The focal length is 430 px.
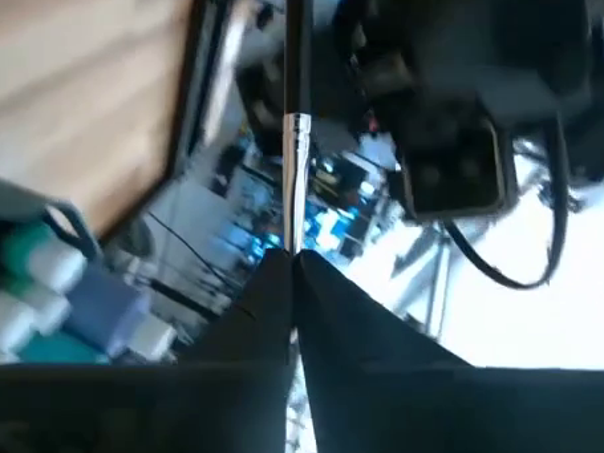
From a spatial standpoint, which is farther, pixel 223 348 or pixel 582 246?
pixel 582 246

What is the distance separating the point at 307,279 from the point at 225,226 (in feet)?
16.721

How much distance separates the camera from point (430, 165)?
0.733ft

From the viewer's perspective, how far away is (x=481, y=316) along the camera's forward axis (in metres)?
3.674

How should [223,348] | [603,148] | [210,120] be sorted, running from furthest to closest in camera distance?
[210,120] → [603,148] → [223,348]

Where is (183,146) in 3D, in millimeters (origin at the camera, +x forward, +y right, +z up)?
(591, -167, 112)

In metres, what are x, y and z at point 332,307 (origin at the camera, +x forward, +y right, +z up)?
(0.076, 0.005, -0.014)

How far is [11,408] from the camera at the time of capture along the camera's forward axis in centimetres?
3.1

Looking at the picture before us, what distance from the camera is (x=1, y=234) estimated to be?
23.1cm

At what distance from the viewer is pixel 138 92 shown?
0.423m

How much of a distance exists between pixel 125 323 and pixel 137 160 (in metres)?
0.276

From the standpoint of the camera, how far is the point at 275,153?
0.238 m

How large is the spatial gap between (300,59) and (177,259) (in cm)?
459.3

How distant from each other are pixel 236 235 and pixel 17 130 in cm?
498.6

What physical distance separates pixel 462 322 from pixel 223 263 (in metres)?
2.744

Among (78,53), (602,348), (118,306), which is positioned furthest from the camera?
(602,348)

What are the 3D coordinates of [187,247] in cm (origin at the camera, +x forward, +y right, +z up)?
(462.9, -126.2, -23.3)

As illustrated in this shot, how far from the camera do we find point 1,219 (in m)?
0.233

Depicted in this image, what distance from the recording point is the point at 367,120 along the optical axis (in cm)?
20.5

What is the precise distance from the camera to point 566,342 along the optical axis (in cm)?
334.5

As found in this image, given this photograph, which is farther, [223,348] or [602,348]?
[602,348]

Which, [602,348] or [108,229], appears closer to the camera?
[108,229]

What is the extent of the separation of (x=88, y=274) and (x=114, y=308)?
0.033 m
